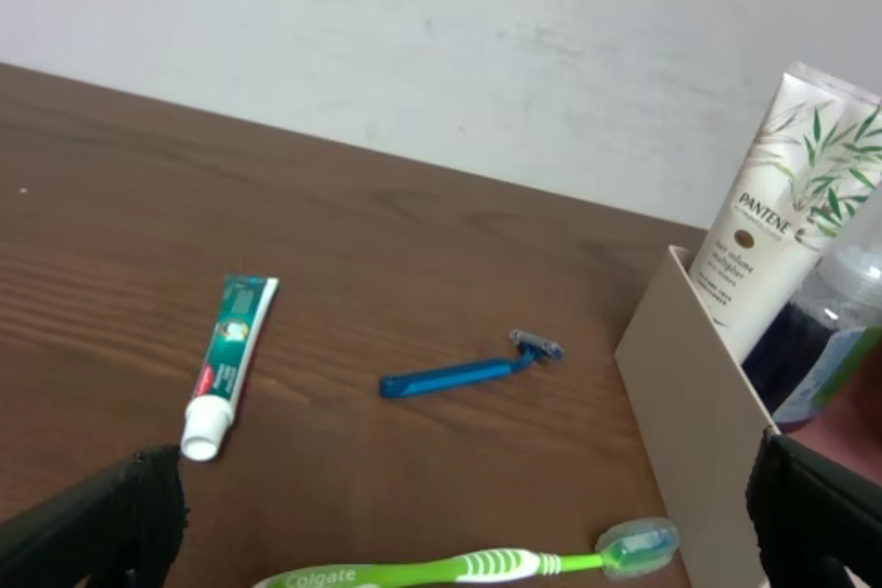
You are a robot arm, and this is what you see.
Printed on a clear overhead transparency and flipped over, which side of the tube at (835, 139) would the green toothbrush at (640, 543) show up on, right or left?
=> Right.
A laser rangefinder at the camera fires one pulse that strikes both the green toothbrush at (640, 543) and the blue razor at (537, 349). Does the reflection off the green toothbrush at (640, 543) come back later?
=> No.
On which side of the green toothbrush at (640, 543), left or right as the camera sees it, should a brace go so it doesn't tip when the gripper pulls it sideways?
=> Left.
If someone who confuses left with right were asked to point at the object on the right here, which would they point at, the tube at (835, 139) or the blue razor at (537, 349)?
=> The blue razor.
